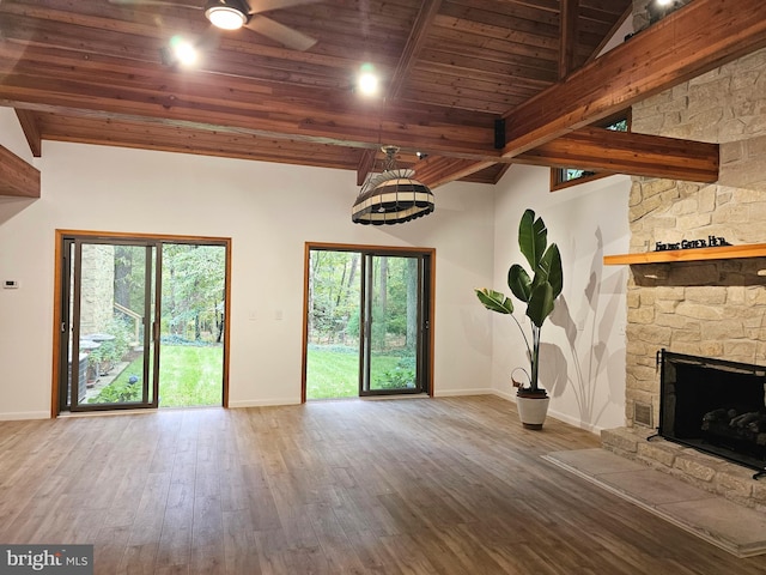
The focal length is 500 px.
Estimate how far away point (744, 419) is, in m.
3.98
